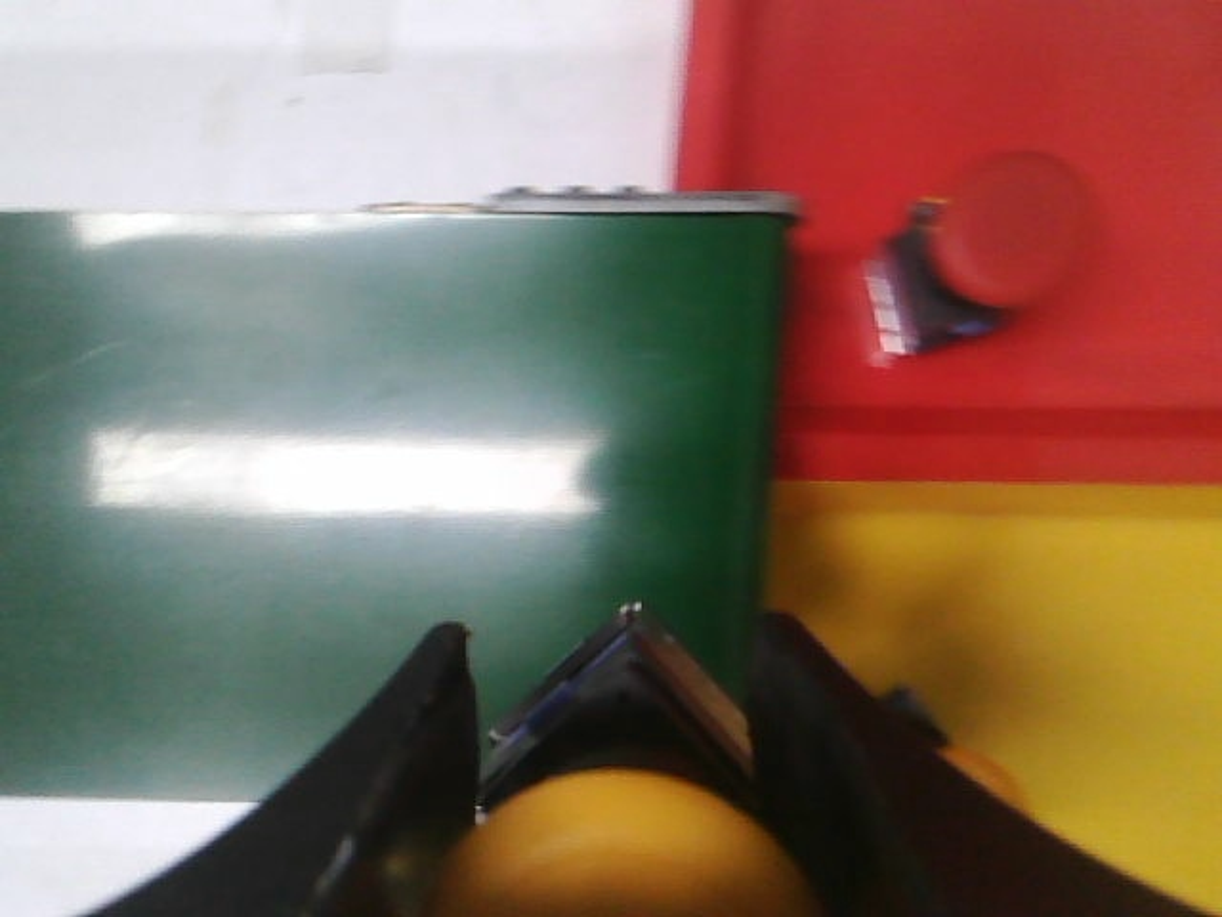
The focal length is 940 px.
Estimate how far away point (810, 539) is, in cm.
30.2
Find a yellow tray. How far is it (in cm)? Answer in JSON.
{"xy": [993, 631], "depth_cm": 29.9}
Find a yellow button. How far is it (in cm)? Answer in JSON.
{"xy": [619, 841], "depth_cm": 8.1}
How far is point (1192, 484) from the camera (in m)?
0.266
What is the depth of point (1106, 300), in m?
0.300
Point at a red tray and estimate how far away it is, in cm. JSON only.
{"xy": [860, 230], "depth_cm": 30.5}
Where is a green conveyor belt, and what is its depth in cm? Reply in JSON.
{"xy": [382, 478], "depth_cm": 23.9}
